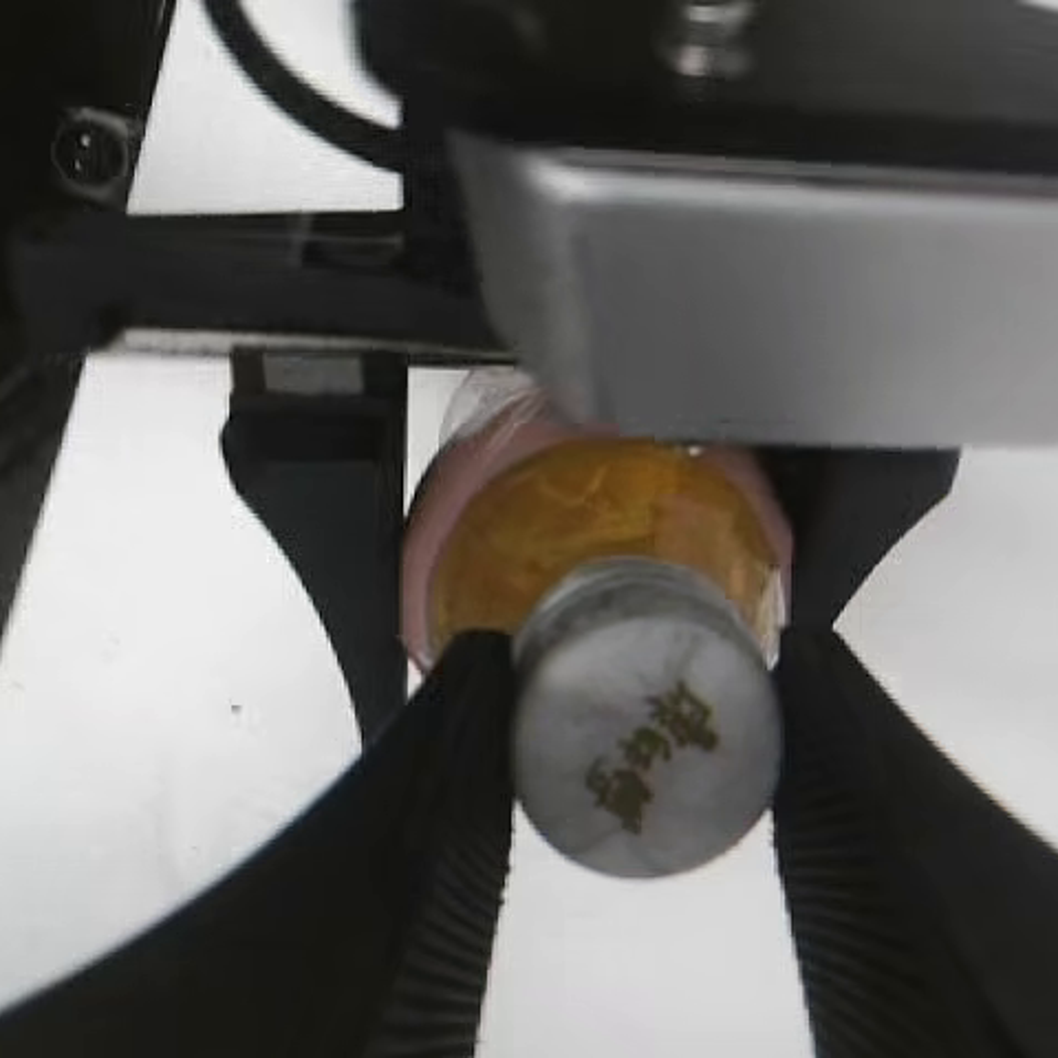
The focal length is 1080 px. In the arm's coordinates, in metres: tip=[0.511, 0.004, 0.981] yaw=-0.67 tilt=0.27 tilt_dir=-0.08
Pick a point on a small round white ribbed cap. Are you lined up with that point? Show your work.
Small round white ribbed cap: pixel (644, 746)
Where the gripper would land: (649, 715)
Offset right in the image ≈ -0.003 m
Offset up in the image ≈ 0.003 m
Image right, in the arm's axes = (cos(yaw), sin(yaw)) = (cos(-0.67), sin(-0.67)) = (0.784, -0.621)
Image up, in the arm's axes = (-sin(yaw), cos(yaw)) = (0.621, 0.784)
Move = offset right × image right + offset up × image up = -0.003 × (0.784, -0.621) + 0.003 × (0.621, 0.784) = (0.000, 0.004) m
New position = tip + move = (0.511, 0.004) + (0.000, 0.004) = (0.511, 0.008) m
Distance to move = √(0.000² + 0.004²) = 0.004 m
Lined up (within 0.02 m)? 0.004 < 0.02, so yes
